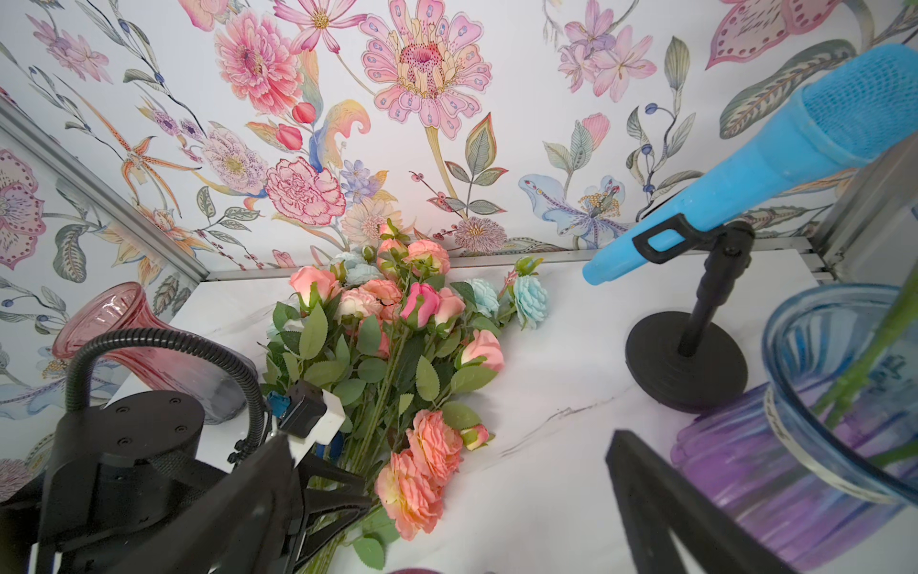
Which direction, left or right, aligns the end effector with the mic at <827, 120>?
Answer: right
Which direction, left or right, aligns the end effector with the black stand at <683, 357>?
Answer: right
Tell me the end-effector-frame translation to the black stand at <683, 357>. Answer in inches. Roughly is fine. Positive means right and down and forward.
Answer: [10, 6, 9]
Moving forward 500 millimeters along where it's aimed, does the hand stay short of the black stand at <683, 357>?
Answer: no
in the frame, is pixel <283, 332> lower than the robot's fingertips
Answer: no
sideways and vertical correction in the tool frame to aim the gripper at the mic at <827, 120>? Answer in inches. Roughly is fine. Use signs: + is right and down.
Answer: [7, -3]
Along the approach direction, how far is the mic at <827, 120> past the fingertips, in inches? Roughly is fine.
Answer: 4
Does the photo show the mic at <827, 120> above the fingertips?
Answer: yes
